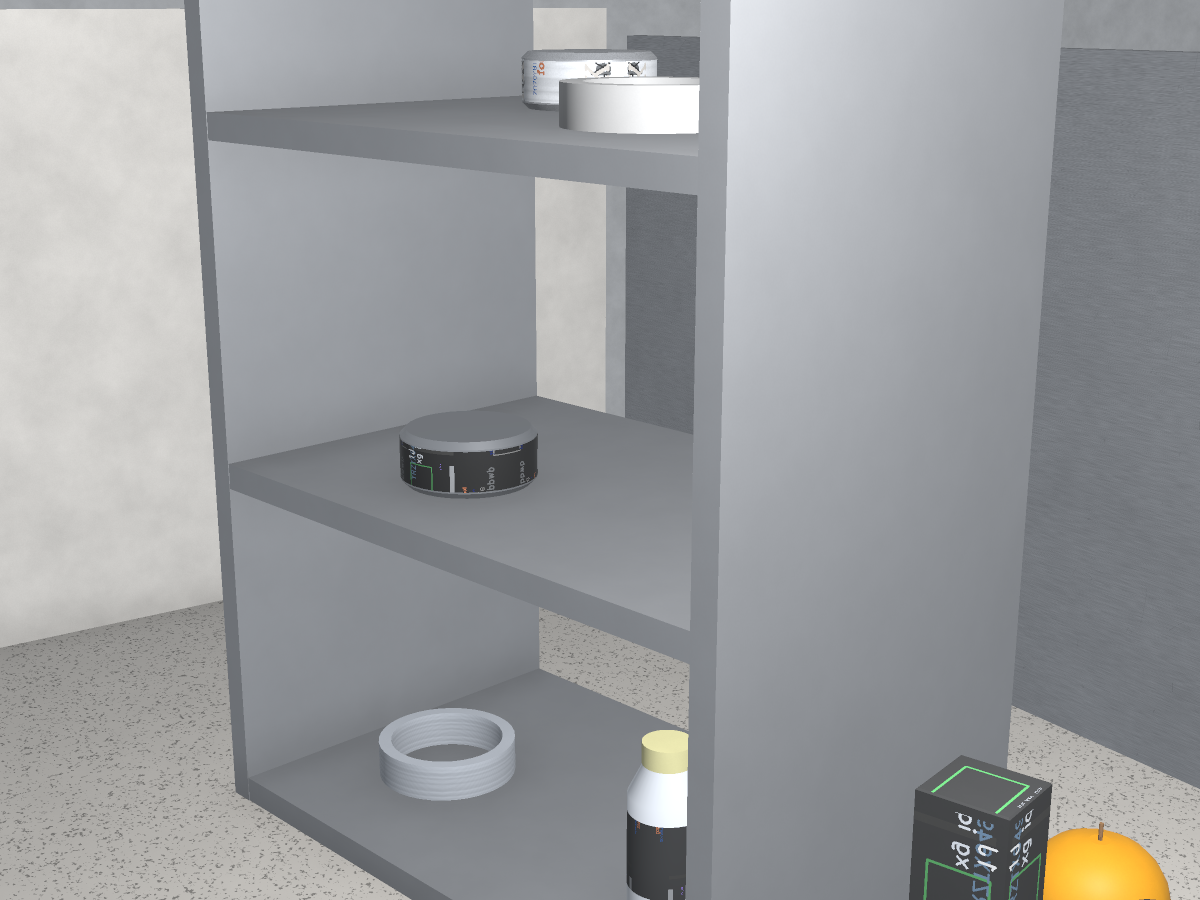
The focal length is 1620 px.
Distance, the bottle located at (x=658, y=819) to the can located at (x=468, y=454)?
23.8 centimetres.
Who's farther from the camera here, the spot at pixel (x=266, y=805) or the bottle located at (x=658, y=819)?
The spot at pixel (x=266, y=805).
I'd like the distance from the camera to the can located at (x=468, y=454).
95.8 centimetres.
